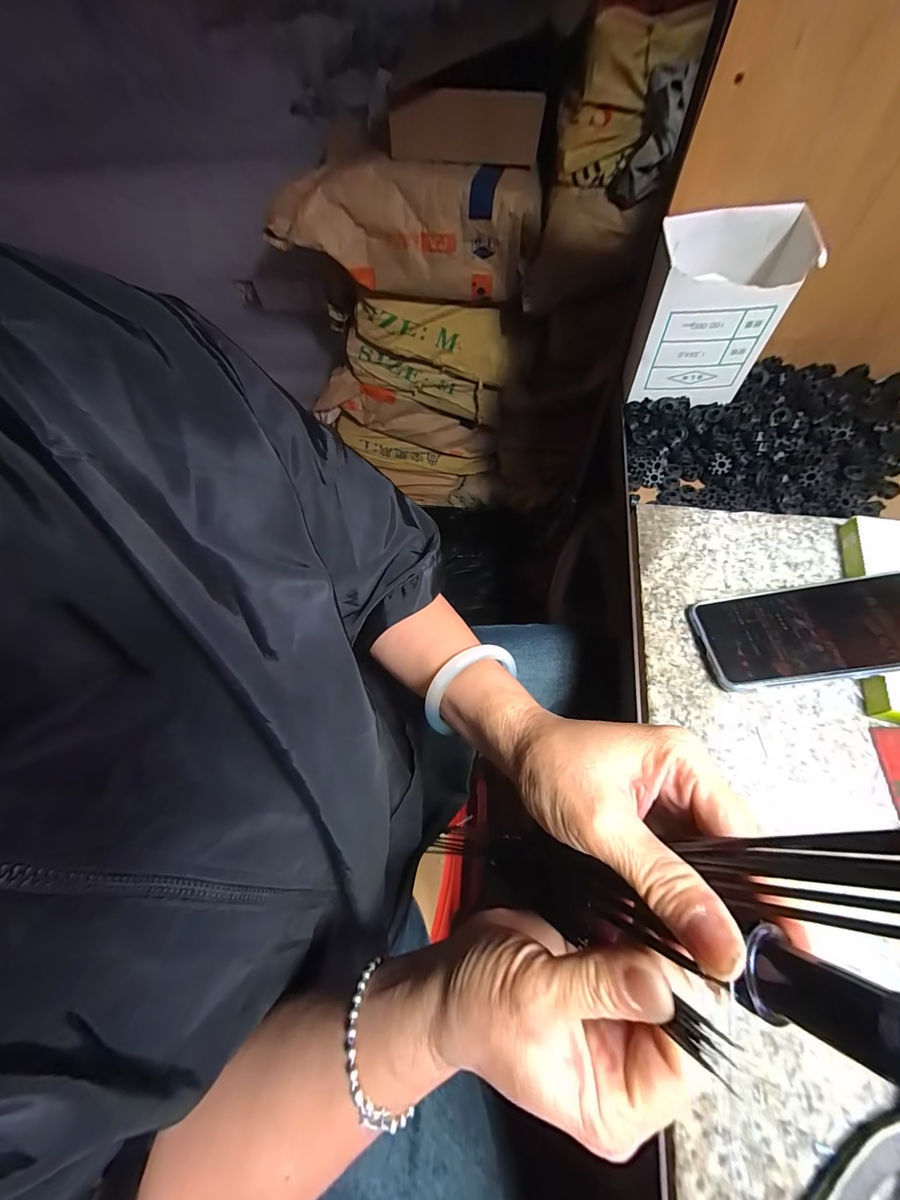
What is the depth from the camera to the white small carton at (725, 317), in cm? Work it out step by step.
Edge pixels: (805, 204), (627, 401)
Actual size across the view ≈ 27.6 cm
Size in pixels = √((805 − 627)² + (401 − 204)²) = 266 px
Focal length ≈ 380 px
Depth = focal length × actual size / size in pixels = 380 × 27.6 / 266 = 39.4 cm
